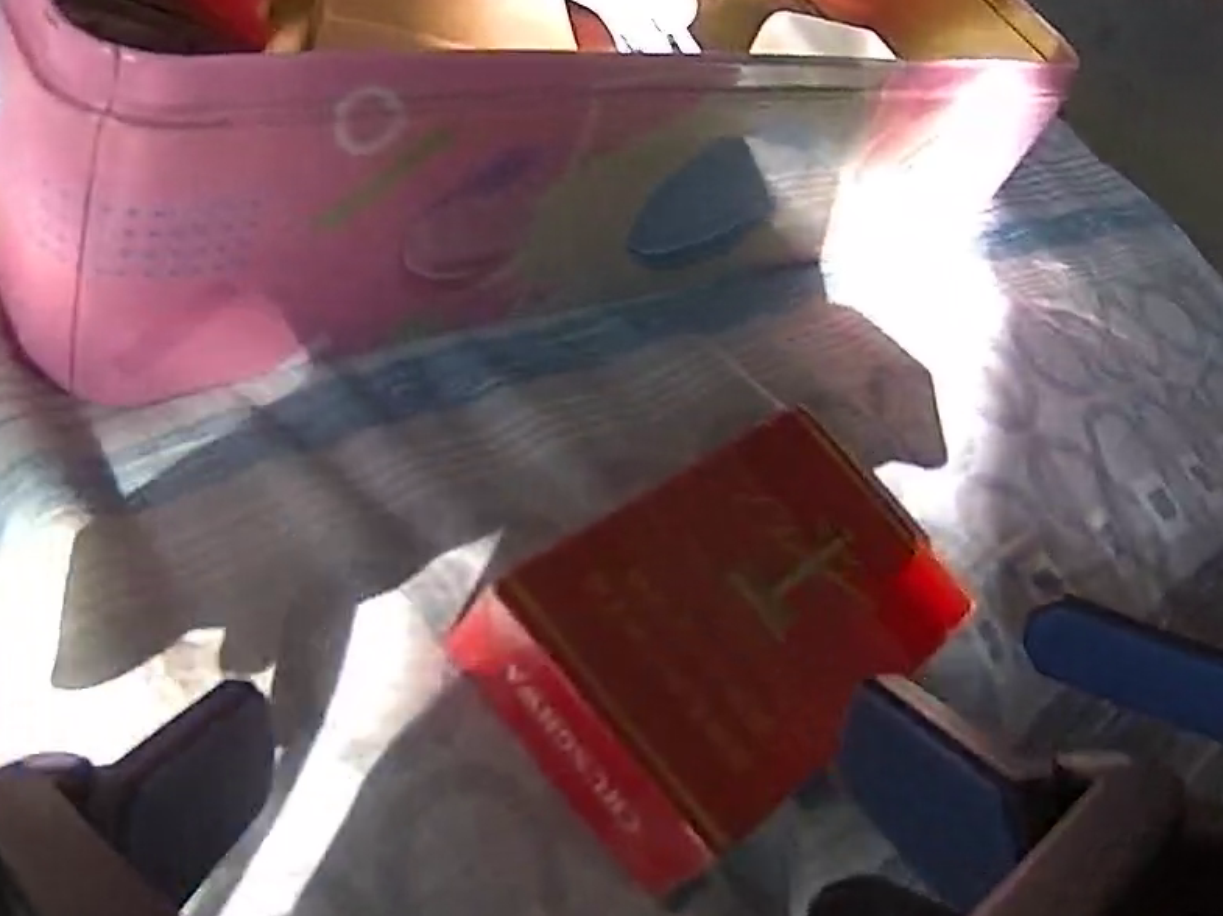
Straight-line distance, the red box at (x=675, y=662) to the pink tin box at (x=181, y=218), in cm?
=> approx. 10.4 centimeters
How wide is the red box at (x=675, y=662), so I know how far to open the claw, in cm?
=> approx. 5.5 centimeters
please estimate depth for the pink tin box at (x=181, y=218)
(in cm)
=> approx. 16.9 centimeters
